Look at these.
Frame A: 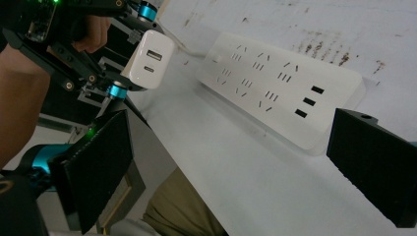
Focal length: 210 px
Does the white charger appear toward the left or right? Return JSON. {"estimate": "left"}
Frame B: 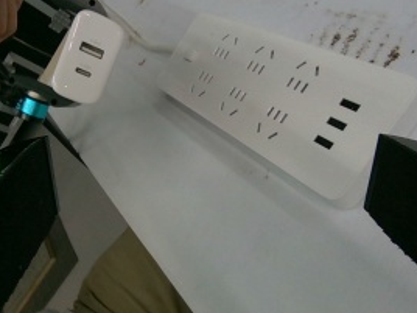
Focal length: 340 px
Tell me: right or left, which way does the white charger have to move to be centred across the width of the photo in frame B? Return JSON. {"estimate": "right"}
